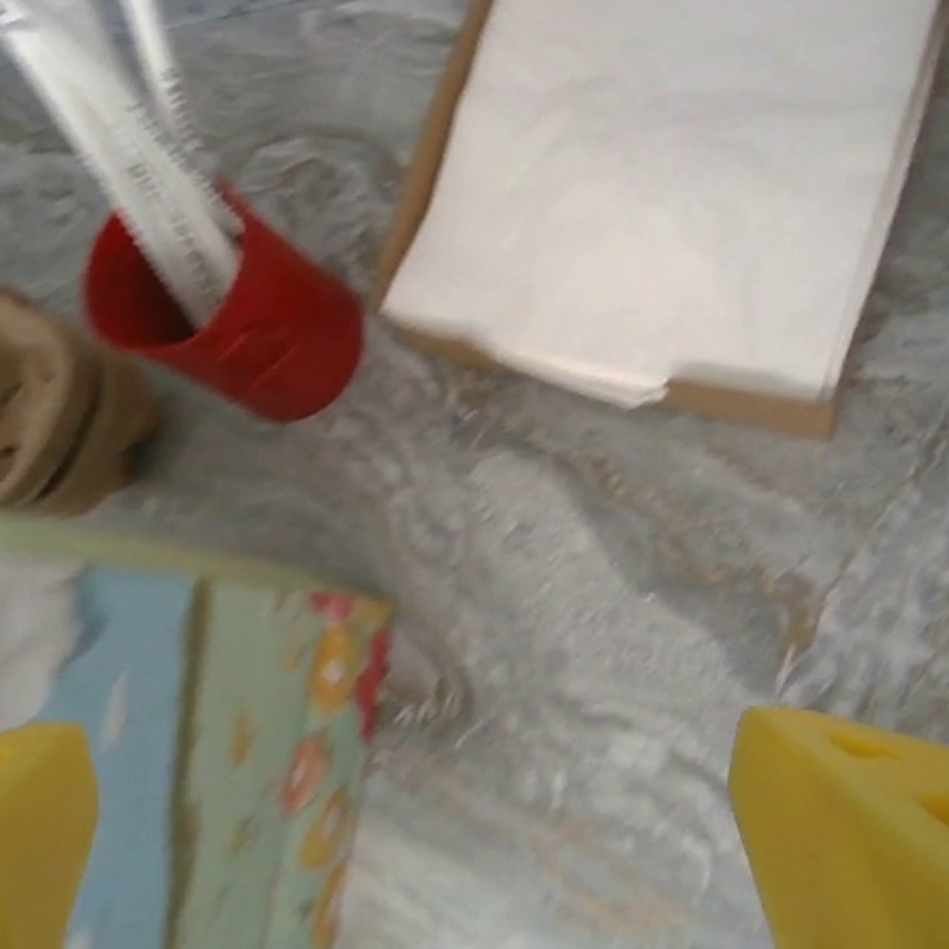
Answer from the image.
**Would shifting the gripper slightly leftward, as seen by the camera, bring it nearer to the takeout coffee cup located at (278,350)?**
yes

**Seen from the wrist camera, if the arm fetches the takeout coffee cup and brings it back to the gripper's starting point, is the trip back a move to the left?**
no

